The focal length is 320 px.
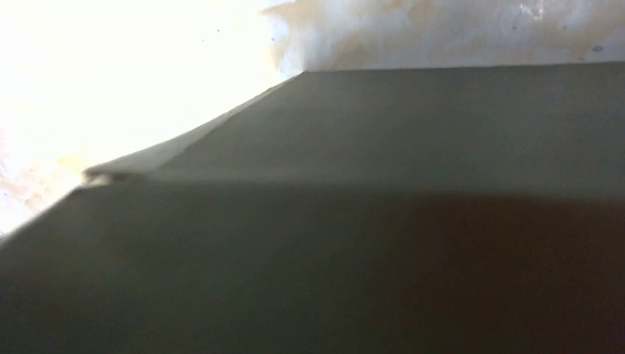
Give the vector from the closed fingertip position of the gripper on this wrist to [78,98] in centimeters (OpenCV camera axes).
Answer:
(-12.1, -5.9, 1.0)

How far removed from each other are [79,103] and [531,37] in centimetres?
20.2

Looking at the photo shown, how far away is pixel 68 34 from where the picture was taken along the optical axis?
143 millimetres

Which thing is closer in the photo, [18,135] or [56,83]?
[56,83]

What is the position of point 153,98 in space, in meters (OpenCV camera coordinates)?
(-0.078, -0.037, 0.150)

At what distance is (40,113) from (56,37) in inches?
1.89

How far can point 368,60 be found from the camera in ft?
0.405

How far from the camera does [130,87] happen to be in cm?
15.0

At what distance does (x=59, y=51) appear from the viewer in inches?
5.83

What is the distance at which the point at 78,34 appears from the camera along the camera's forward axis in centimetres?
14.2

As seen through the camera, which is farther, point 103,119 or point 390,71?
point 103,119

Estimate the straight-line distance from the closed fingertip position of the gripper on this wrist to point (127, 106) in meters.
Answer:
0.108

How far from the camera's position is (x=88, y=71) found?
15.0 centimetres

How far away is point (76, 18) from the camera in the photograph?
13.9 cm

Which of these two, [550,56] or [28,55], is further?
[28,55]

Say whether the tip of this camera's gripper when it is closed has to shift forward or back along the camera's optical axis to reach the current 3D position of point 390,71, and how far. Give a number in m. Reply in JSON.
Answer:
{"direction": "back", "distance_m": 0.027}

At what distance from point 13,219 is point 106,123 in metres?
0.128

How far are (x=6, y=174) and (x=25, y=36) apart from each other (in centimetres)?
9.9

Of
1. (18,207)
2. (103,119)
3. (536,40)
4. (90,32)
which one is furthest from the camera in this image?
(18,207)

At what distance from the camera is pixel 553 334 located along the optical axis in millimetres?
18

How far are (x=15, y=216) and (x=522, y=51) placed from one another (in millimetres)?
306

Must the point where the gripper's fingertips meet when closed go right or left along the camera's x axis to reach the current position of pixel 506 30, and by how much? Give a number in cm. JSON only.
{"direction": "right", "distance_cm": 6.6}

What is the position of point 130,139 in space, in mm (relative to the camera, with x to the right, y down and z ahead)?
(-97, -19, 165)

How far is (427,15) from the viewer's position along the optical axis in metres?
0.112

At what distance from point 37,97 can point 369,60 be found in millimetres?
170

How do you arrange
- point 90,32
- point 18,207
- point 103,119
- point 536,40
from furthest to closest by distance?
1. point 18,207
2. point 103,119
3. point 90,32
4. point 536,40

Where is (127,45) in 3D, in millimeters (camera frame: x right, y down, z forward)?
(-85, -59, 140)
